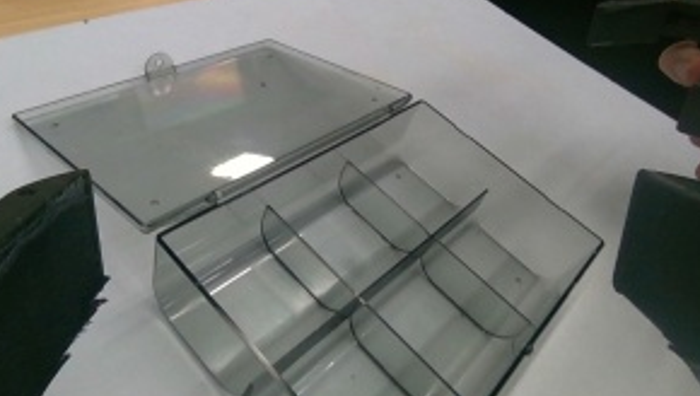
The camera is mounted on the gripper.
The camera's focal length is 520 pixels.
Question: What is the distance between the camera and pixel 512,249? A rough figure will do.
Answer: 0.31 m

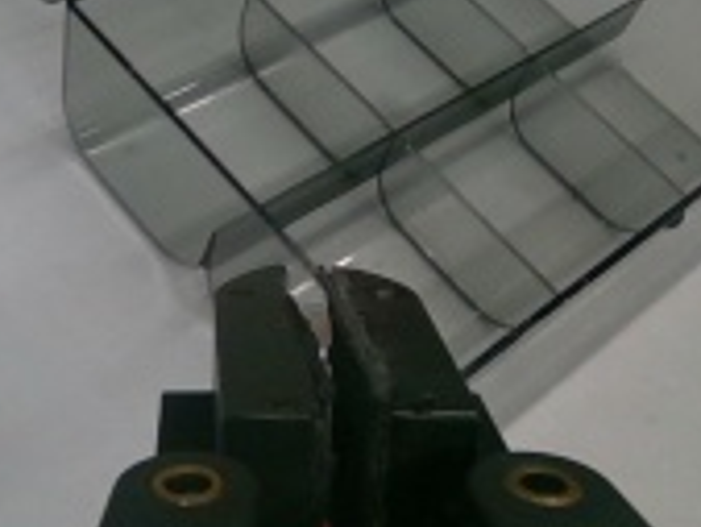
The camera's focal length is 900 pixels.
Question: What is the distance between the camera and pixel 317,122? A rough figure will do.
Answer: 0.26 m

